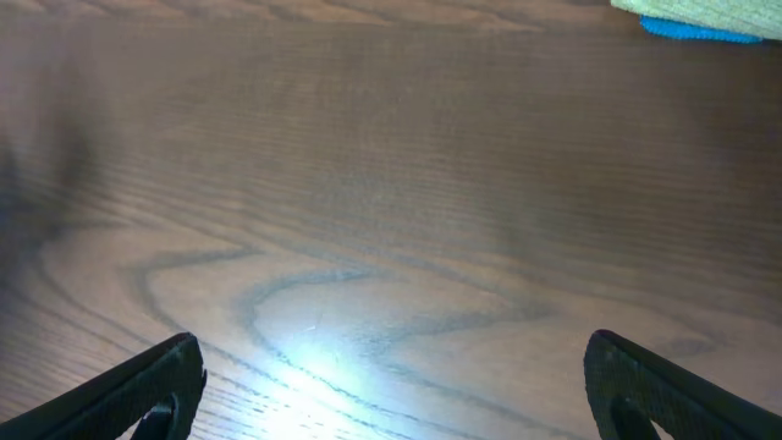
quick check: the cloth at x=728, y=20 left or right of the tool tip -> That's right.
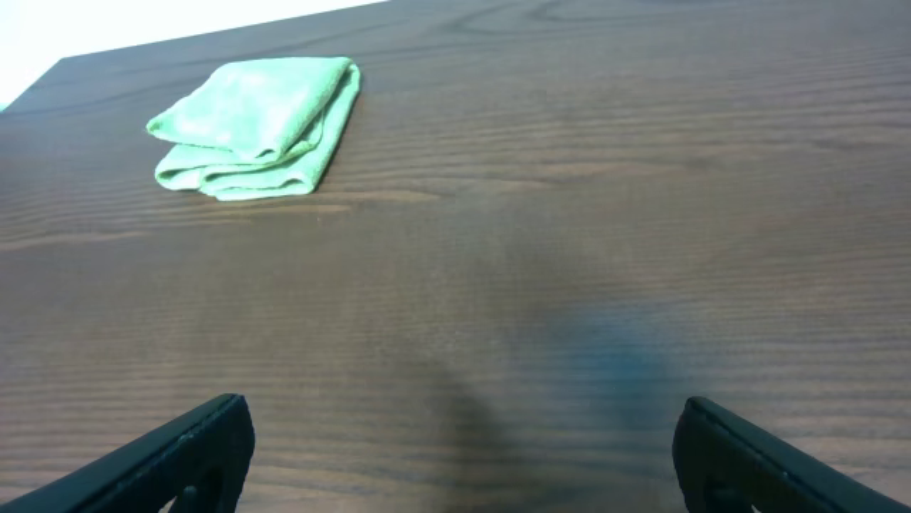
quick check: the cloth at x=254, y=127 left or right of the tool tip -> That's left.
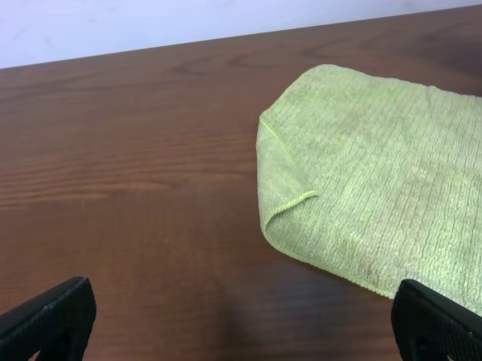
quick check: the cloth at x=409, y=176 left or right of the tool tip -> That's right.
